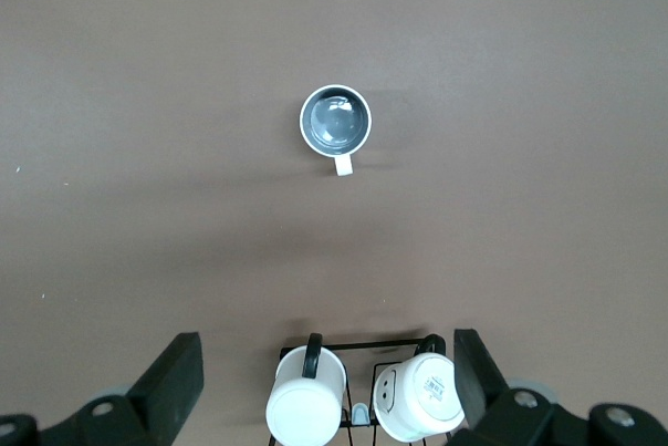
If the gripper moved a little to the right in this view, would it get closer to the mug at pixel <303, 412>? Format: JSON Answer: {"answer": "no"}
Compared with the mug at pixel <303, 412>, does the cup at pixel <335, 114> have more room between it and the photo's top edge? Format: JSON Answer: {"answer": "no"}
